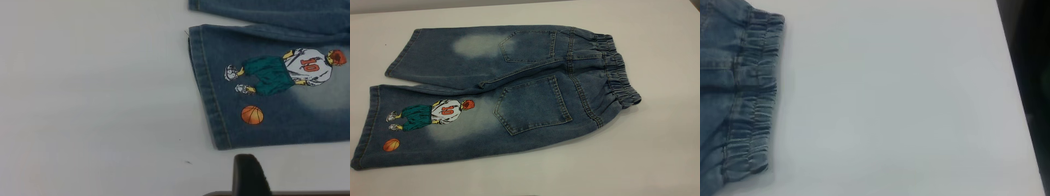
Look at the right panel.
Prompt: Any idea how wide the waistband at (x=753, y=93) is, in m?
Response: 0.041 meters

